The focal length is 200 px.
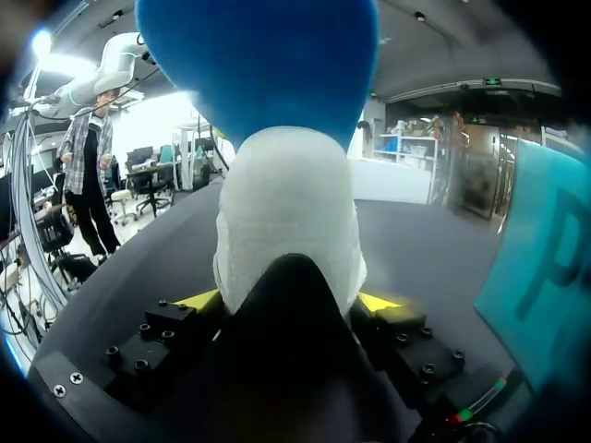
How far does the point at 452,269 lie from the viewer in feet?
0.563

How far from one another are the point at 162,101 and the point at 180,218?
186.83 inches

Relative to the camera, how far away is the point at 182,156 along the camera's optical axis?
184.1cm

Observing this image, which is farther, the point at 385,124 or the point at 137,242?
the point at 385,124

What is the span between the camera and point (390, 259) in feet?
0.656

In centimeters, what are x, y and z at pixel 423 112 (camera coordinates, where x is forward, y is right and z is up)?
(332.3, 326.6, 272.9)

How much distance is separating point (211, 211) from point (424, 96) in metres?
4.911

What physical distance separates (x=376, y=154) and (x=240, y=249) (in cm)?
533.5

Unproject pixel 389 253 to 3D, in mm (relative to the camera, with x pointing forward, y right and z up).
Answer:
(214, 122, -36)

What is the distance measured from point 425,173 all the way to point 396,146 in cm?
412.9

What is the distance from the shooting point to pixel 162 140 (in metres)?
3.553

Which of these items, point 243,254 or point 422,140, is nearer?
point 243,254

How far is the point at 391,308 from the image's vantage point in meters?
0.078

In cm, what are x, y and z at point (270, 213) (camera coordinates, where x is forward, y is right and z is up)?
(7.2, -0.7, 0.4)

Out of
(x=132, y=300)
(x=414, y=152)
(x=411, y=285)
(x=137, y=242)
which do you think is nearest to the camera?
(x=132, y=300)

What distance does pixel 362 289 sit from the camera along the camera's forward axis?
155mm

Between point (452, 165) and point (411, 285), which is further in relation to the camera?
point (452, 165)

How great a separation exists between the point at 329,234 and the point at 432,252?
9.05 inches

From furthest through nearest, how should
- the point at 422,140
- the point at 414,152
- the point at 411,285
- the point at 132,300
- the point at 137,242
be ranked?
1. the point at 414,152
2. the point at 422,140
3. the point at 137,242
4. the point at 411,285
5. the point at 132,300

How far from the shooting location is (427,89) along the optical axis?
253.6 centimetres

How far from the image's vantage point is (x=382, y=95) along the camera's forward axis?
3.918 meters

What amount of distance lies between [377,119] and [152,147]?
576.1 cm

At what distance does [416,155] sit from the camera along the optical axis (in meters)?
3.002
